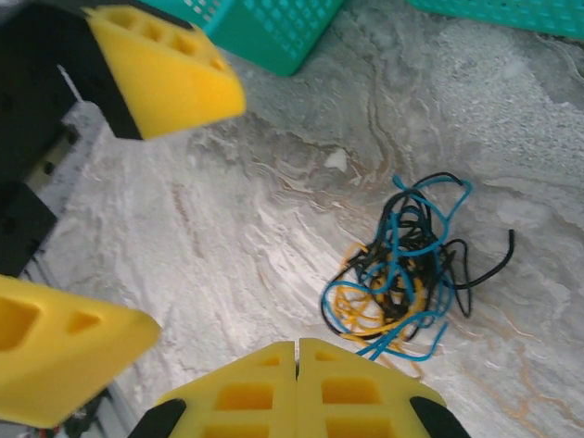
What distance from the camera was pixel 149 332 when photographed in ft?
0.29

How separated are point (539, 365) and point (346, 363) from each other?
0.15m

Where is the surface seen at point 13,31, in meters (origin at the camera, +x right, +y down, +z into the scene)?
(-0.096, -0.065, 0.125)

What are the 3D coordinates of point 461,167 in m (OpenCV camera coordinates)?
(0.104, -0.032, 0.221)

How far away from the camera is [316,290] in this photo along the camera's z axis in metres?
0.26

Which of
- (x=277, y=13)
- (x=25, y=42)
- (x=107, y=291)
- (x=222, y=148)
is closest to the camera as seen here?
(x=25, y=42)

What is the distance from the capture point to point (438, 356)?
19.7 centimetres

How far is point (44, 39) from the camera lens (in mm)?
137

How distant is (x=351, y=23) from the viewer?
31.9 centimetres

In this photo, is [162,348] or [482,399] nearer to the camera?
[482,399]

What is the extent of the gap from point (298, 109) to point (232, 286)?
0.17m

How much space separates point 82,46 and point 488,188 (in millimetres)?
212

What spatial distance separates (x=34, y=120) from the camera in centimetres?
13.9

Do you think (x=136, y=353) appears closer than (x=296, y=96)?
Yes

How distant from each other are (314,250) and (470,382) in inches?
5.11

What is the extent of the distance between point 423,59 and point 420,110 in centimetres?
4.2

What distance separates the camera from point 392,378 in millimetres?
69

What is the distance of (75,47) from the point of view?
14.1 cm

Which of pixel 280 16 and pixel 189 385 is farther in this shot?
pixel 280 16

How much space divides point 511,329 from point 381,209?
0.10 meters

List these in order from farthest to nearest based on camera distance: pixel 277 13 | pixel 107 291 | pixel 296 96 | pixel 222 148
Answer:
1. pixel 107 291
2. pixel 222 148
3. pixel 296 96
4. pixel 277 13

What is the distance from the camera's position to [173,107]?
157 mm

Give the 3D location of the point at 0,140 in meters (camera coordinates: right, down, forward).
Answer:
(-0.102, -0.028, 0.125)
